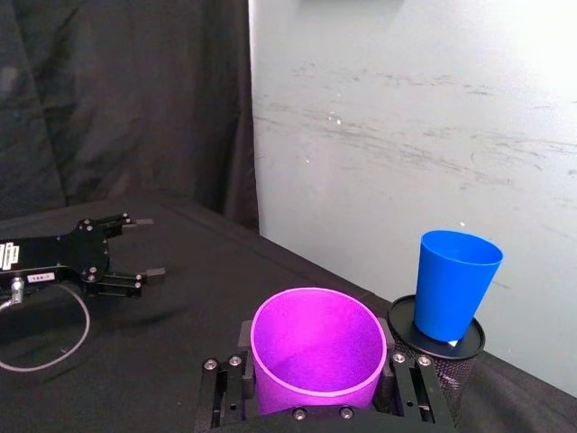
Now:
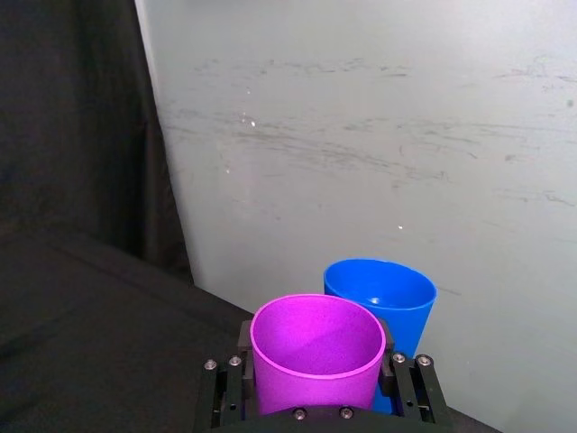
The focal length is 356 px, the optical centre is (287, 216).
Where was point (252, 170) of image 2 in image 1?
[331, 162]
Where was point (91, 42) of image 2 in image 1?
[211, 41]
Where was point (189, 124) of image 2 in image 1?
[278, 116]
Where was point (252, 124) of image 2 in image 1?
[338, 122]
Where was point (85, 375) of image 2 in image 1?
[216, 296]
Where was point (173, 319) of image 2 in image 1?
[274, 270]
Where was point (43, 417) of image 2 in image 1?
[195, 317]
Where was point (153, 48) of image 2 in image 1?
[256, 48]
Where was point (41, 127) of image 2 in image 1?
[165, 108]
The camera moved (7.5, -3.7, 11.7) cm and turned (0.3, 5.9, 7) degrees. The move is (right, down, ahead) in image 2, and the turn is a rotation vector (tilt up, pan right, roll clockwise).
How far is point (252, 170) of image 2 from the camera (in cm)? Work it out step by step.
Same point in image 1: (331, 162)
Lens distortion: small
Without the rotation = (331, 162) rotated by (-0.3, -5.9, -7) degrees = (287, 162)
Parallax in x = 287 - 252 = 35 px
Pixels from centre = 287 - 287 = 0 px
Depth = (focal length * move right - pixels from centre * move ahead) / parallax = (356 * 7.5 - 0 * 11.7) / 35 = (2670 - 0) / 35 = 2670 / 35 = 76.3 cm
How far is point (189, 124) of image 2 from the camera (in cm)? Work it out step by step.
Same point in image 1: (278, 116)
Lens distortion: small
Without the rotation = (278, 116) rotated by (-0.3, -5.9, -7) degrees = (229, 121)
Parallax in x = 229 - 189 = 40 px
Pixels from centre = 229 - 287 = -58 px
Depth = (focal length * move right - pixels from centre * move ahead) / parallax = (356 * 7.5 - (-58) * 11.7) / 40 = (2670 - (-678.6)) / 40 = 3348.6 / 40 = 83.7 cm
